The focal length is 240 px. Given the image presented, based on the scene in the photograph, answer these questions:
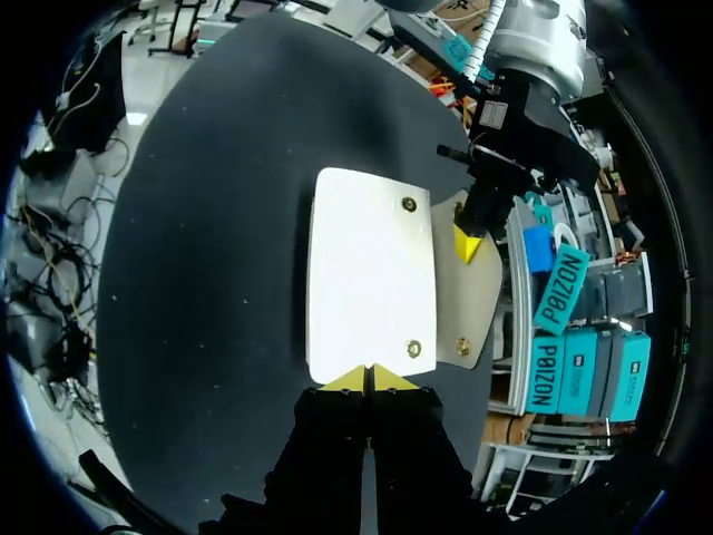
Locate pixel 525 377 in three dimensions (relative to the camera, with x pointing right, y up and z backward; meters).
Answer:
(0.648, -0.418, -0.754)

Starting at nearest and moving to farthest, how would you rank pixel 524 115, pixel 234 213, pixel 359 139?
pixel 524 115
pixel 234 213
pixel 359 139

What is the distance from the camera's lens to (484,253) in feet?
0.672

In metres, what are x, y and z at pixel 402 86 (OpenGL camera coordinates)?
(0.081, 0.458, -0.427)

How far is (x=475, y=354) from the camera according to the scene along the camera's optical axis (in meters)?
0.209

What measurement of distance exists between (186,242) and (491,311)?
291mm

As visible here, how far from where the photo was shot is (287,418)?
0.204 m

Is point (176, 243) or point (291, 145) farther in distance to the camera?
point (291, 145)

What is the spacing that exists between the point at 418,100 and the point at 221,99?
461 mm

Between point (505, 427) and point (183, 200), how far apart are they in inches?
47.10

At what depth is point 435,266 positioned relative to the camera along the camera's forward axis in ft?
0.866

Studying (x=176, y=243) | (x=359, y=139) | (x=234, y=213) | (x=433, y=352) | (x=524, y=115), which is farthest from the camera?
(x=359, y=139)

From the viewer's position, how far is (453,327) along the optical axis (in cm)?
23.6

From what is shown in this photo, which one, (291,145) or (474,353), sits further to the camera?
(291,145)

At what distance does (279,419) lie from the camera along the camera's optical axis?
199 millimetres

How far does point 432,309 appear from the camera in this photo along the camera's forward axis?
23.5 centimetres

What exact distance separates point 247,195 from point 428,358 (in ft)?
0.823

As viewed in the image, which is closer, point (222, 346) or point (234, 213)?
point (222, 346)

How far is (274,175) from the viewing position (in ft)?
0.762

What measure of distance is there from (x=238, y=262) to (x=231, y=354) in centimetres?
8.8

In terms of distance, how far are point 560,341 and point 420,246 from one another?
0.901 meters

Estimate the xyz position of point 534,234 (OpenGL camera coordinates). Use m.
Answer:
(0.686, 0.174, -0.793)

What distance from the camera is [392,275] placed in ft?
0.728
